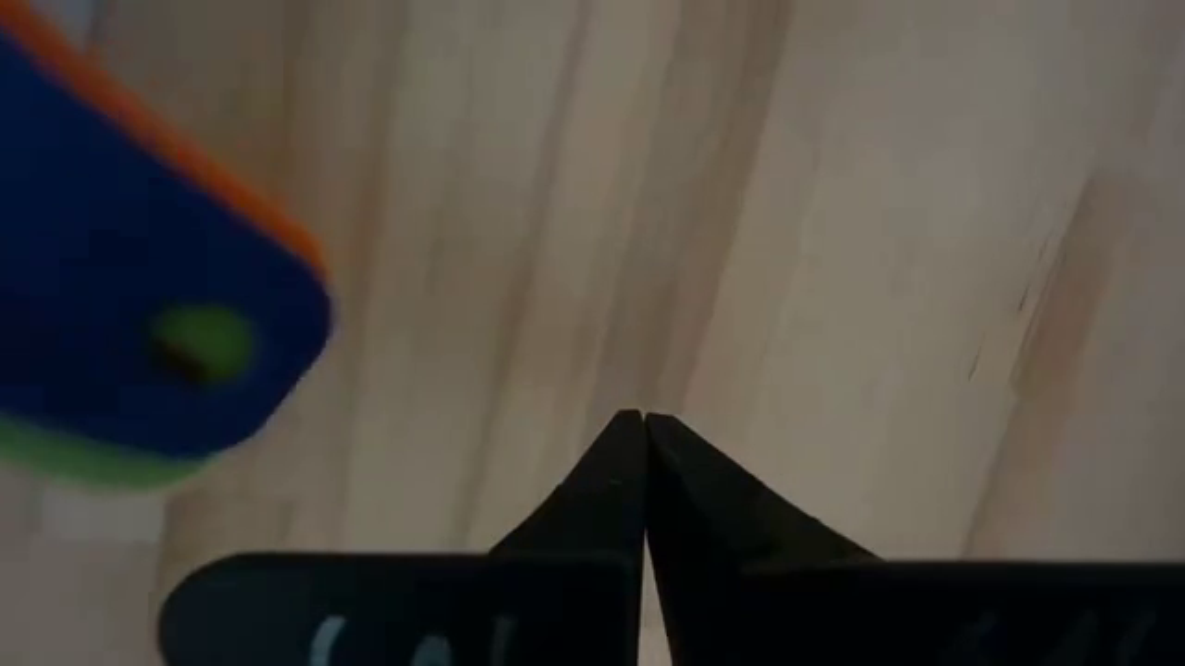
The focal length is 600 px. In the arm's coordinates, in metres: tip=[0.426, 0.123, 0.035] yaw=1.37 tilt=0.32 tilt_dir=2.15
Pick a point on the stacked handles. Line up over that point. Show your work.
Stacked handles: at (128, 317)
Spot straight below the gripper: (598, 393)
Error right in the image ≈ -0.099 m
Error up in the image ≈ 0.023 m
Image right, in the arm's axes = (cos(yaw), sin(yaw)) = (cos(1.37), sin(1.37)) = (0.199, 0.980)
Image up, in the arm's axes = (-sin(yaw), cos(yaw)) = (-0.980, 0.199)
Move = error right * image right + error up * image up = -0.099 * (0.199, 0.980) + 0.023 * (-0.980, 0.199) = (-0.042, -0.092) m
Goal = tip + move = (0.426, 0.123) + (-0.042, -0.092) = (0.384, 0.031) m
Length of the move = sqrt((-0.042)^2 + (-0.092)^2) = 0.101 m
Already lined up (within 0.02 m)? 0.101 >= 0.02, so no
